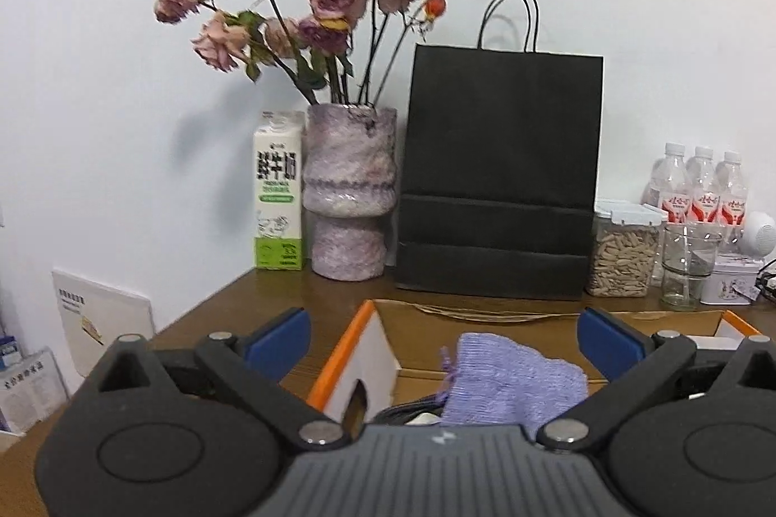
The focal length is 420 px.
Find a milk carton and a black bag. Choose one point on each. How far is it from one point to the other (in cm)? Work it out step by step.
Milk carton: pixel (278, 135), depth ≈ 56.2 cm
Black bag: pixel (496, 199), depth ≈ 54.1 cm
Difference in the image plane ≈ 31.9 cm
Depth difference = 56.2 - 54.1 = 2.1 cm
Distance = √(difference in the image plane² + depth difference²) = √(31.9² + 2.1²) = 32.0 cm
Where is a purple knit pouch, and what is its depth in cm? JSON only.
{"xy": [505, 381], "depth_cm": 21.0}
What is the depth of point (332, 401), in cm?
20.7
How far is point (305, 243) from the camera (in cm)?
61.7
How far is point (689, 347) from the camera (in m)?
0.085
